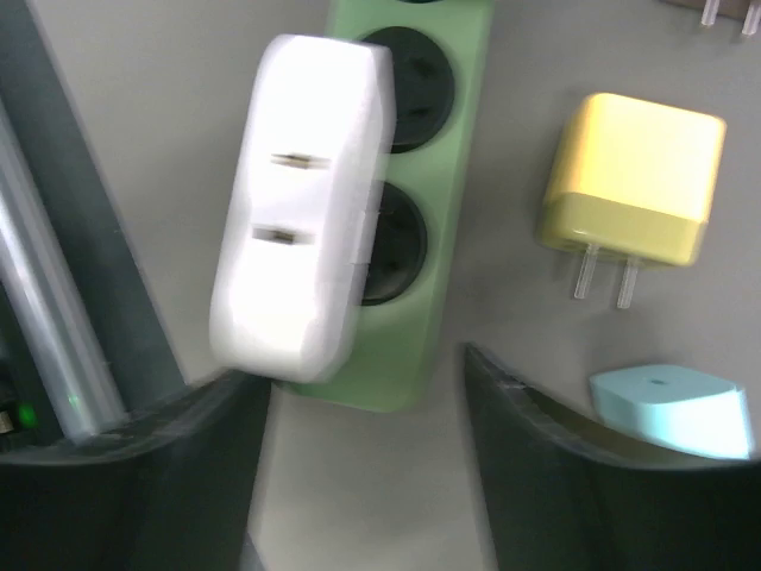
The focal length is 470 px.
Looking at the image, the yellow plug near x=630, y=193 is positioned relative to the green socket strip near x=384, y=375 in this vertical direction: up.
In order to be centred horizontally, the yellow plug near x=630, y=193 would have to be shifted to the left.
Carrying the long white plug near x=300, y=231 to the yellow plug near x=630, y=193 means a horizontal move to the right in the frame.
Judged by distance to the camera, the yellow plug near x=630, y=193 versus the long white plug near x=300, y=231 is farther.
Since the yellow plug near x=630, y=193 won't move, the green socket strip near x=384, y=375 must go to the right in the image to meet it.
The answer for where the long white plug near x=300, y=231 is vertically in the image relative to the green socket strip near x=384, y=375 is up.
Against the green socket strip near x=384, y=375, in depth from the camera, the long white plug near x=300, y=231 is closer.
